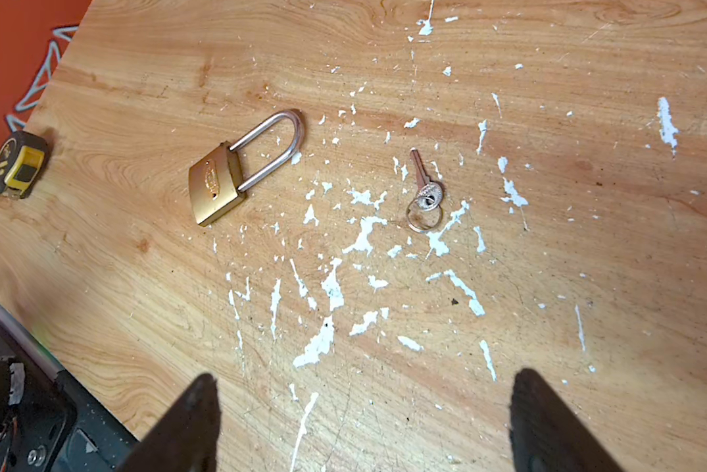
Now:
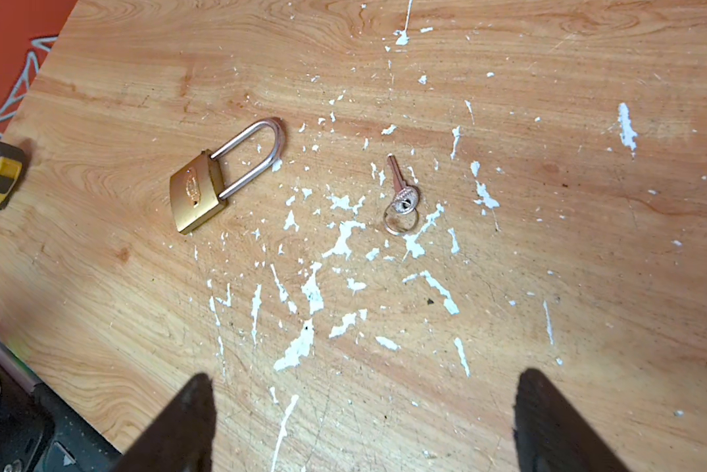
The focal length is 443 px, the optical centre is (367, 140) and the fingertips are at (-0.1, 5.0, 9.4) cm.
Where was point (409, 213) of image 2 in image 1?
[432, 210]
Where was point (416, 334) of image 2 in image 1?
[440, 335]
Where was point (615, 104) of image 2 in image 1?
[654, 99]
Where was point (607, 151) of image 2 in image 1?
[645, 148]
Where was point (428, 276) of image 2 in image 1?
[452, 275]
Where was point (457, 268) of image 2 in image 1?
[483, 268]
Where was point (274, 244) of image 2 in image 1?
[293, 239]
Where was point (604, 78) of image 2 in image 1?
[642, 71]
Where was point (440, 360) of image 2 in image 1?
[464, 362]
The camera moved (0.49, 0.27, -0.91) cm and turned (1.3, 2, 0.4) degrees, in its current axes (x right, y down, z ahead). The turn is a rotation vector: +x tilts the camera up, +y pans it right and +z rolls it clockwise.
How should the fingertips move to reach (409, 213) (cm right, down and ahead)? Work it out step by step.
In image 1: (432, 210)
Lens distortion: small
With the camera's turn undone = (432, 210) rotated by (-1.3, -2, -0.4) degrees = (417, 220)
Parallax in x = 417 - 409 = 8 px, too small to triangulate
Depth ~ 30.0 cm
Right of the camera ~ 2.8 cm
Down from the camera ~ 4.7 cm
From the fingertips = (right, down, depth) - fingertips = (2.8, 4.7, 30.0) - (-0.1, 5.0, 9.4) = (2.9, -0.3, 20.6) cm
Would the fingertips close on that exact spot? no
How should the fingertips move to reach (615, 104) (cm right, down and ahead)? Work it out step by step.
In image 1: (654, 99)
Lens distortion: small
With the camera's turn undone = (654, 99) rotated by (-1.3, -2, -0.4) degrees = (632, 108)
Parallax in x = 632 - 615 = 17 px
Pixels from centre = 632 - 367 = 265 px
Depth = (focal length * move right - pixels from centre * move ahead) / parallax = (443 * 0.49 - 265 * (-0.91)) / 17 = (217.07 - (-241.15)) / 17 = 458.22 / 17 = 27.0 cm
Right of the camera ~ 15.3 cm
Down from the camera ~ -2.0 cm
From the fingertips = (right, down, depth) - fingertips = (15.3, -2.0, 27.0) - (-0.1, 5.0, 9.4) = (15.4, -7.0, 17.6) cm
Would the fingertips close on that exact spot? no
